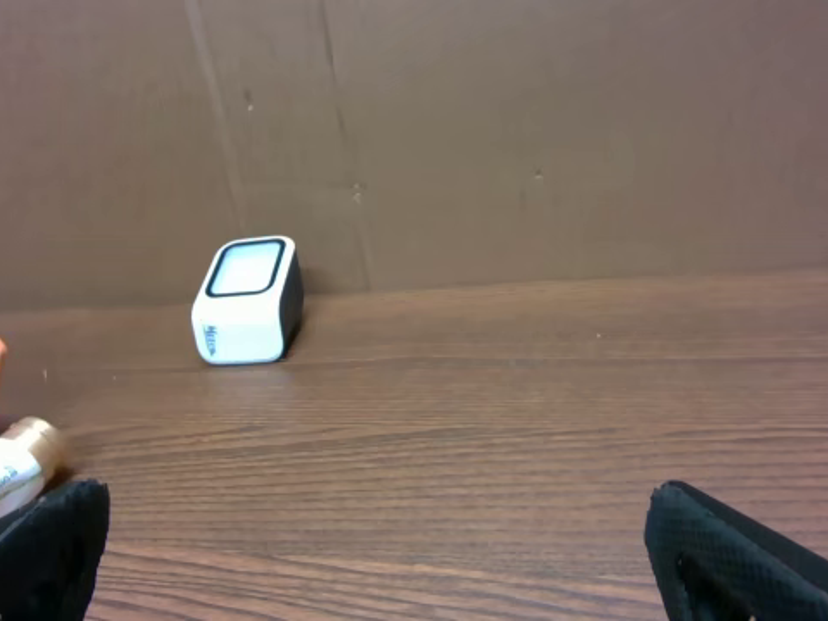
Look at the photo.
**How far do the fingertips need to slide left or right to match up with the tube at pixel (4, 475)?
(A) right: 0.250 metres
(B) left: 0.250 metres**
(B) left: 0.250 metres

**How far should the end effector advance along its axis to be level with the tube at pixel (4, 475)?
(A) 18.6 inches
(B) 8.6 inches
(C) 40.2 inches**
(B) 8.6 inches

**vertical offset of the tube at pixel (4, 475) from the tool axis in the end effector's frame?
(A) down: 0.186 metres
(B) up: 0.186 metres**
(A) down: 0.186 metres

